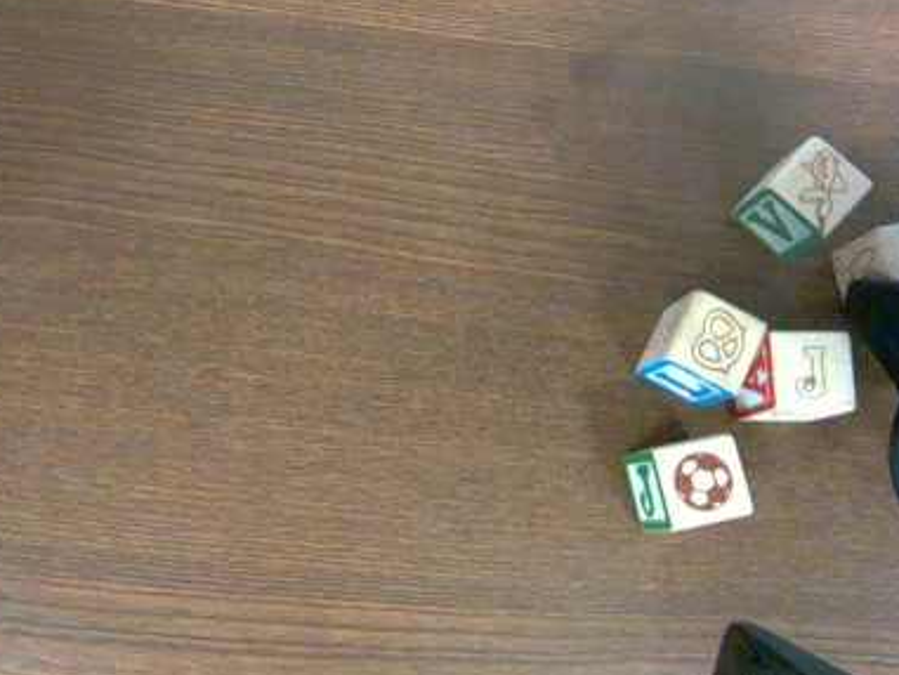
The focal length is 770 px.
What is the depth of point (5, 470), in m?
0.30
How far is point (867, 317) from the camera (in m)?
0.29
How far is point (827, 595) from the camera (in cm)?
29.7
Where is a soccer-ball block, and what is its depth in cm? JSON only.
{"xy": [685, 477], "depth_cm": 27.3}
